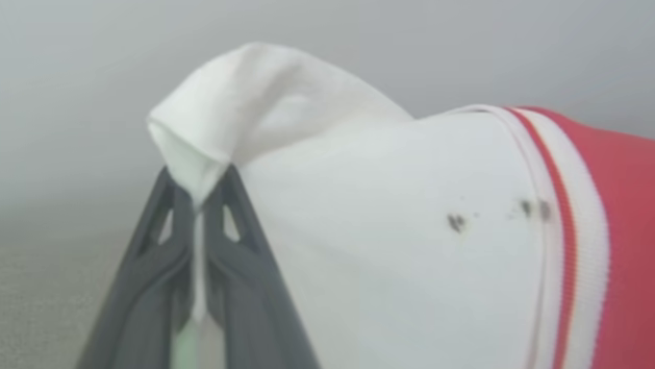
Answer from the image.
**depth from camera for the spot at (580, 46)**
That's 23.3 in.

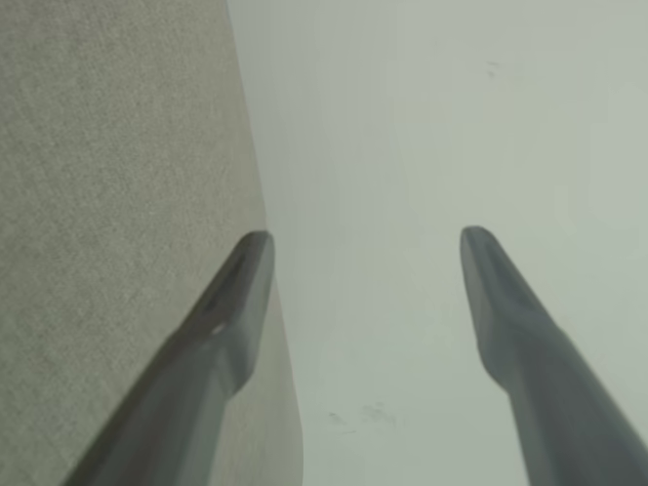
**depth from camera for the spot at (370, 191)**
That's 25.8 in.

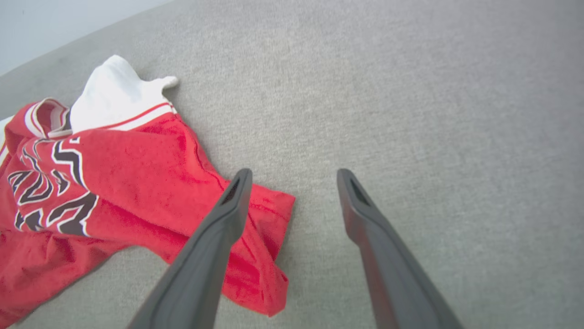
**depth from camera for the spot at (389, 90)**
That's 7.2 in.

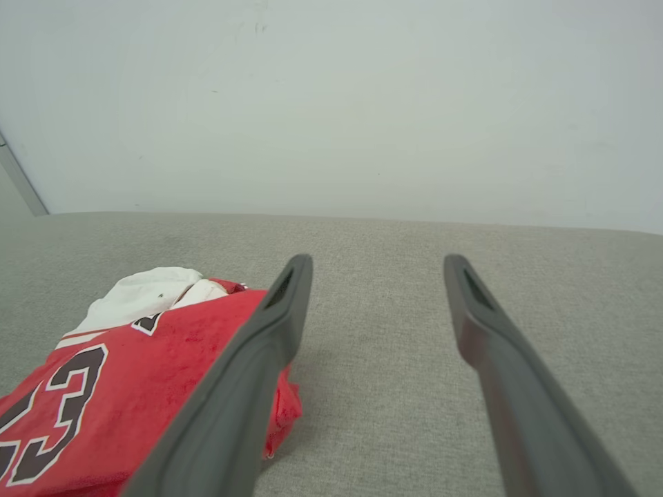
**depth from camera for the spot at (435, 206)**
That's 23.8 in.

